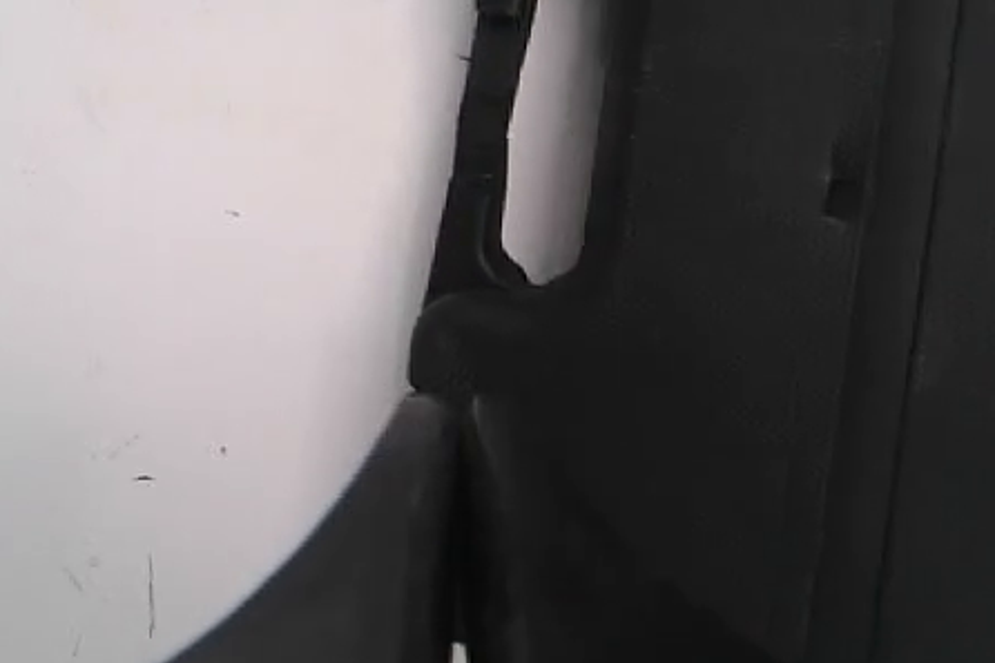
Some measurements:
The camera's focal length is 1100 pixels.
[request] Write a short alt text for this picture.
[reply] A blurry close-up of dark, smooth shapes against a pale, marked surface.
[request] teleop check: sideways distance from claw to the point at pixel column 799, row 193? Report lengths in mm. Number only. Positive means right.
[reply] 80
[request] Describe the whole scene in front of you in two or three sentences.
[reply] A pale, off-white surface with a few small dark marks fills much of the left side. The right side is taken up by a large, very dark form with faint vertical lines, and a narrow dark strip rises from its left edge with a pale gap beside it. The view is dim and blurry, so it's hard to say what the dark parts are.
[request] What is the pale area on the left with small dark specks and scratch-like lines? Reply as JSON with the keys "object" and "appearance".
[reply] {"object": "a plain surface, exact kind unclear", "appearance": "off-white with a few small dark marks and thin lines"}
